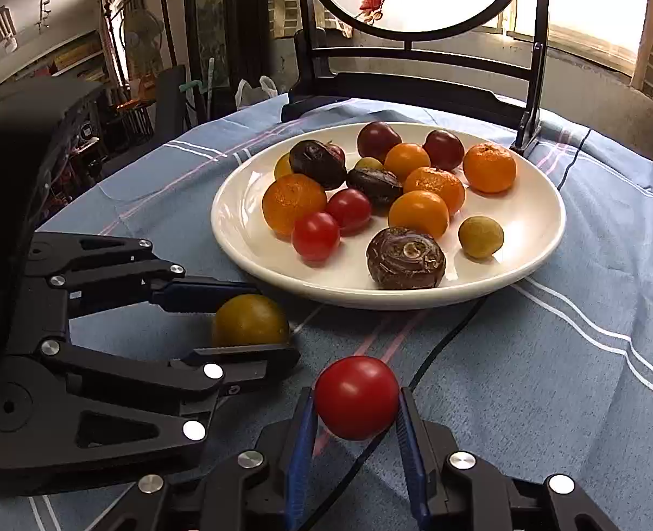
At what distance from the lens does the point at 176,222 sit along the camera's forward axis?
0.284m

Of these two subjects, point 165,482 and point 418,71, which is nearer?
point 165,482

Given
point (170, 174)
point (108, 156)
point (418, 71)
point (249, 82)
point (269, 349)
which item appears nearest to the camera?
point (269, 349)

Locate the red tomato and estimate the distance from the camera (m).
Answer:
(357, 397), 0.103 m

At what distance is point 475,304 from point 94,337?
255 mm

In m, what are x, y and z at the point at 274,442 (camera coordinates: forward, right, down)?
(0.084, -0.016, 0.049)

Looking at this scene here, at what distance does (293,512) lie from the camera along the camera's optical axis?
6.3 cm

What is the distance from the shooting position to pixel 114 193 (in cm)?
37.8

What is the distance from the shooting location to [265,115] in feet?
1.653

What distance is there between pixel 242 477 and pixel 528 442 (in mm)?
122

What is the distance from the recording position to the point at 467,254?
19.8cm

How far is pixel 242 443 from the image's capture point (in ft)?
0.439

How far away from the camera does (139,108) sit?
244.2 centimetres

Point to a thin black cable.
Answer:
(444,341)

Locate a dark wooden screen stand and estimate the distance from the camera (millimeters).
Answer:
(410, 90), 404 millimeters

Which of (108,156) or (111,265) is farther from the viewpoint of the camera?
(108,156)

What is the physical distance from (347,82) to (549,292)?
1.404ft

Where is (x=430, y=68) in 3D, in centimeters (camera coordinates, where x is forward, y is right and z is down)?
(101.3, 34.9, -72.6)

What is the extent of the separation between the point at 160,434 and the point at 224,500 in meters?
0.035

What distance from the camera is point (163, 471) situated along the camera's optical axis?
8.0cm
